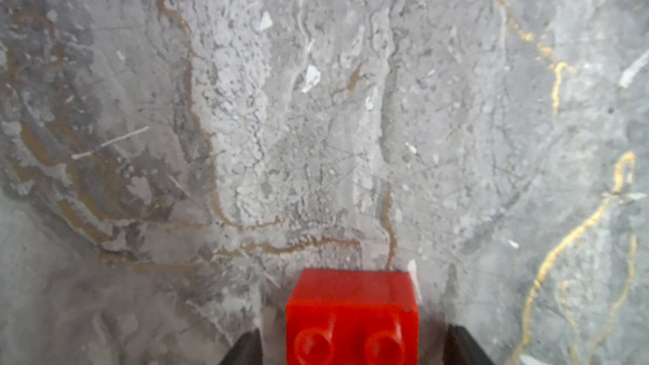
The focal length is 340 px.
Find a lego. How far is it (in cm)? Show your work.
Location: (350, 313)
Edge pixels: (286, 358), (417, 358)
Size in pixels = 417 - 286 = 131 px
Actual size ≈ 3.0 cm
Depth = focal length * actual size / size in pixels = 340 * 3.0 / 131 = 7.8 cm
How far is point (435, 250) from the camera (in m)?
0.095
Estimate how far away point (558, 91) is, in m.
0.090
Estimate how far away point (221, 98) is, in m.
0.096
